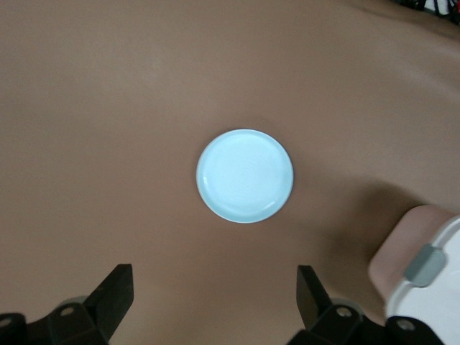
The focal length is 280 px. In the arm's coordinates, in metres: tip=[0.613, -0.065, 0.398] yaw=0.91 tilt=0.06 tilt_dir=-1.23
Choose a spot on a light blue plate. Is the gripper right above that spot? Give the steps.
Light blue plate: at (245, 172)
Going straight down, the gripper lands at: (233, 179)
Offset right in the picture ≈ 0.024 m
Offset up in the picture ≈ 0.013 m
Picture right, in the arm's axes = (cos(yaw), sin(yaw)) = (cos(0.91), sin(0.91)) = (0.614, 0.790)
Picture up, in the arm's axes = (-sin(yaw), cos(yaw)) = (-0.790, 0.614)
Move = offset right × picture right + offset up × picture up = 0.024 × (0.614, 0.790) + 0.013 × (-0.790, 0.614) = (0.004, 0.027) m
Goal = tip + move = (0.613, -0.065) + (0.004, 0.027) = (0.617, -0.038) m
Distance to move = √(0.004² + 0.027²) = 0.027 m
Lined up (within 0.02 m)? 0.027 ≥ 0.02, so no
